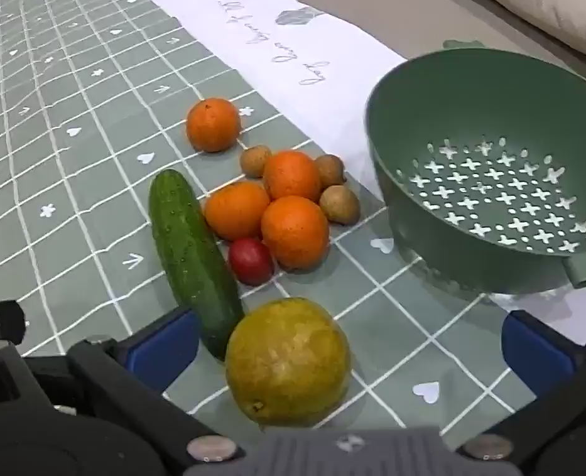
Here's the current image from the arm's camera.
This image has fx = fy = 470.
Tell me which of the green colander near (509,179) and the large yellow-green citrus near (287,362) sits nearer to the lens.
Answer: The large yellow-green citrus
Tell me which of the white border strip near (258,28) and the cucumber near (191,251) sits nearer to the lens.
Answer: The cucumber
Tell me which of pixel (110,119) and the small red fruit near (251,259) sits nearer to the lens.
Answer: The small red fruit near (251,259)
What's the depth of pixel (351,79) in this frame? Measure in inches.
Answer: 17.3 in
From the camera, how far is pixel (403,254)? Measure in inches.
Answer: 12.2 in
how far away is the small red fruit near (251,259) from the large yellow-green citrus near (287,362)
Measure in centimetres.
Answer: 9.7 cm
